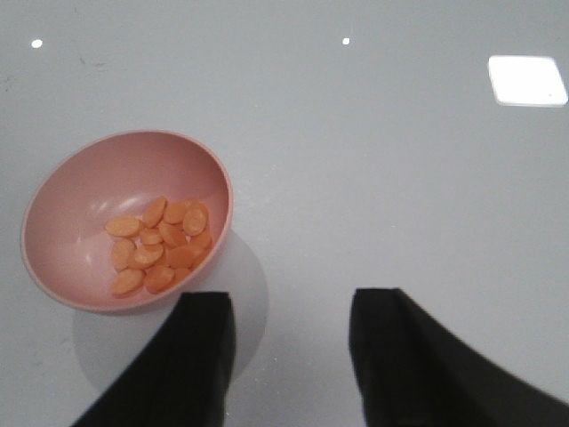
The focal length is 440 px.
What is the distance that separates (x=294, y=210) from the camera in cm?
34.5

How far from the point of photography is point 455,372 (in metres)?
0.078

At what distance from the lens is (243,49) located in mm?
461

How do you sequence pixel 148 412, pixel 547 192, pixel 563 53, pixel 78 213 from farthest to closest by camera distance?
1. pixel 563 53
2. pixel 547 192
3. pixel 78 213
4. pixel 148 412

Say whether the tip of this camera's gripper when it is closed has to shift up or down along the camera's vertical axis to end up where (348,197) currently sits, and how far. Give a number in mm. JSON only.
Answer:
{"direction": "up", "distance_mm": 37}

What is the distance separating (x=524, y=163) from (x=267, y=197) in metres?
0.213

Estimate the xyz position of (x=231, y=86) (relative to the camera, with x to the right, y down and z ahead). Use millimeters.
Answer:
(-50, -114, 430)

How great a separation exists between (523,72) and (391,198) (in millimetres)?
201

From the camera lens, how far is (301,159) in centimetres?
37.4

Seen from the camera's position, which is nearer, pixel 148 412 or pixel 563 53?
pixel 148 412

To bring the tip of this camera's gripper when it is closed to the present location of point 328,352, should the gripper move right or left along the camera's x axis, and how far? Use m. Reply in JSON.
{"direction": "right", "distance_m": 0.027}

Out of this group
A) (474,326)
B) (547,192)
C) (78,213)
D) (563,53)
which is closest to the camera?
(474,326)

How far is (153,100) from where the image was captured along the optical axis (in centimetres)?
42.4

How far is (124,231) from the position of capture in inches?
12.79

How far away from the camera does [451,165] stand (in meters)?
0.364

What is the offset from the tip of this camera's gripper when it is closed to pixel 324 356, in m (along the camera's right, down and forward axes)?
(0.025, 0.067, 0.168)

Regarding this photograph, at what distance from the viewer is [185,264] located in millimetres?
304

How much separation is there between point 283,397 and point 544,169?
272 mm

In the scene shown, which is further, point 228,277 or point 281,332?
point 228,277

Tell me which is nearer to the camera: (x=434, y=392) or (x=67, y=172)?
(x=434, y=392)

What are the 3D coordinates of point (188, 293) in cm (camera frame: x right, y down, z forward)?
(-2.3, 2.2, 10.8)

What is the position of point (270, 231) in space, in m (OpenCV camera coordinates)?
(-0.009, 0.022, 0.336)

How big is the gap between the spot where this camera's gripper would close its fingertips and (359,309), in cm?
1.9

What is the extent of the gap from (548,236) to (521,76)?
17.5 cm

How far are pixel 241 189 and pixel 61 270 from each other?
0.142 metres

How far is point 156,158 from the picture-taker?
0.335m

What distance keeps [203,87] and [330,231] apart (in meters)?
0.202
